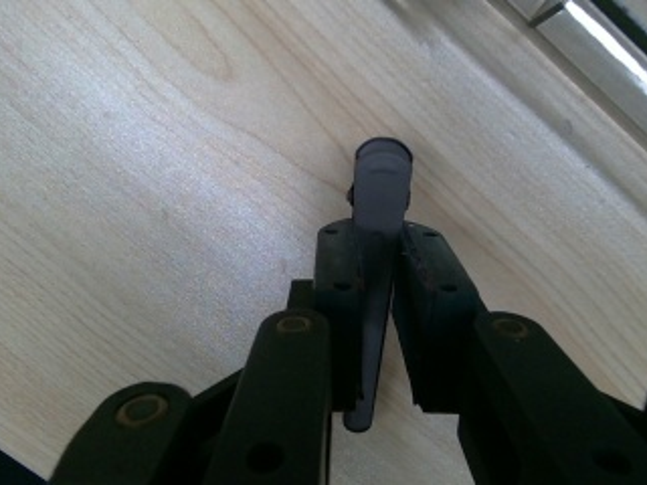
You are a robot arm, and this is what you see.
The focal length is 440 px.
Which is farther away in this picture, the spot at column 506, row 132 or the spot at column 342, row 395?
The spot at column 506, row 132.

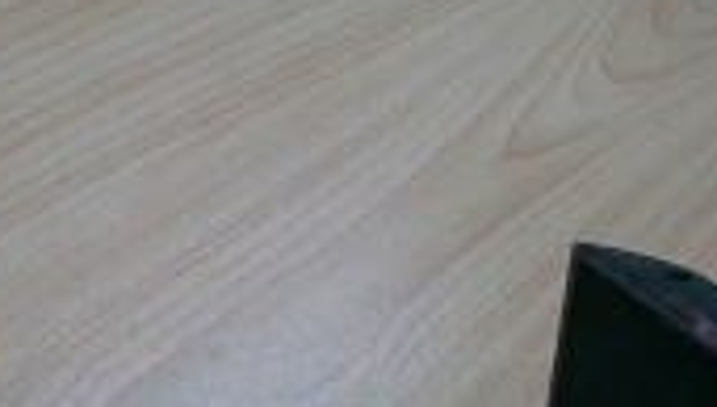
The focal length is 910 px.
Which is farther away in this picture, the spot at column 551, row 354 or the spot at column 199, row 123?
The spot at column 199, row 123.

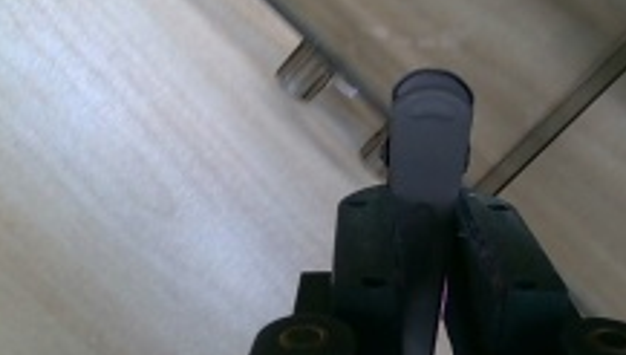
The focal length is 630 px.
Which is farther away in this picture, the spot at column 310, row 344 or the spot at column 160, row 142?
The spot at column 160, row 142.

